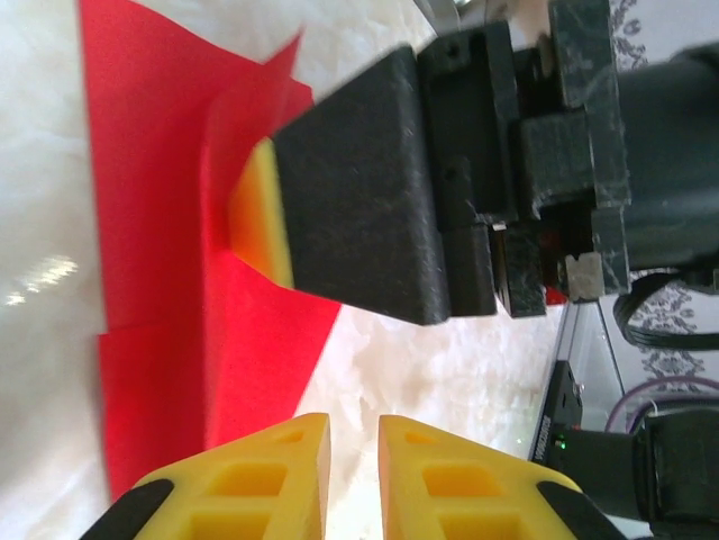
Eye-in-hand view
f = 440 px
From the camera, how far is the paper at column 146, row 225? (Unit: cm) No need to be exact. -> The camera is 13 cm from the paper at column 146, row 225.
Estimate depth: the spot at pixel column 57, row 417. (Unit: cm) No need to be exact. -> 11 cm from the camera.
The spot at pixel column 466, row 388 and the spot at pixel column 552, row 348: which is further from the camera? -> The spot at pixel column 552, row 348 is the more distant one.
